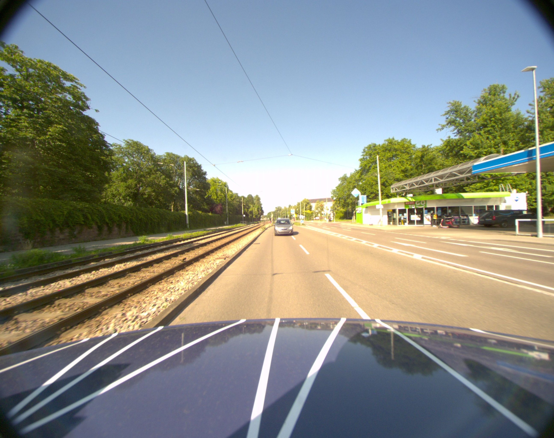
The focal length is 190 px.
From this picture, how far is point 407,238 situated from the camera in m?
14.3

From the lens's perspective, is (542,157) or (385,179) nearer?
(542,157)

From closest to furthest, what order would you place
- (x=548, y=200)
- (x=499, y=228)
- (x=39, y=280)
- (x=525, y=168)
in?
1. (x=39, y=280)
2. (x=525, y=168)
3. (x=499, y=228)
4. (x=548, y=200)

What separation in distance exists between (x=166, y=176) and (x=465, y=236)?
40899 millimetres

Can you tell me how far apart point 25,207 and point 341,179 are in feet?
266

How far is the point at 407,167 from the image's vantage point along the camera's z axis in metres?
47.8

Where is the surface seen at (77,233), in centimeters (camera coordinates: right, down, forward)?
(-1424, 88, 1378)

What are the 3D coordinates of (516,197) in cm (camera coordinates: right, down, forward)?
(2920, -286, 2386)

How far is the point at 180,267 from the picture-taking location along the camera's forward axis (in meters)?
7.42

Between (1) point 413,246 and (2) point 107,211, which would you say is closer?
(1) point 413,246

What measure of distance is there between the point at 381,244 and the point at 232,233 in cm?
1764

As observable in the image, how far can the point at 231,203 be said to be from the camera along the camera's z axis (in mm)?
60859

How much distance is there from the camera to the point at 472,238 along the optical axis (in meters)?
13.6

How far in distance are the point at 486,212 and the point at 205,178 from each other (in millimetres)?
48226

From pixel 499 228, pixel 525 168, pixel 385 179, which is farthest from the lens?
pixel 385 179

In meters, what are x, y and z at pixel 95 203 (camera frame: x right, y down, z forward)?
(-17.28, -1.71, 18.45)

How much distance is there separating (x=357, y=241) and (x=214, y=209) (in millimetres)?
42429

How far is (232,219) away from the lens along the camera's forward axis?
198ft

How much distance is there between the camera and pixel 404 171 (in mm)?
50254

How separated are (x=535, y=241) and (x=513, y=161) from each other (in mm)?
5911

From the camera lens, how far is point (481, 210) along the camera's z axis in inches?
864

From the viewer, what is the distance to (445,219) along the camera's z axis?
2394cm

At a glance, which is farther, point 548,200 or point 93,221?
point 548,200
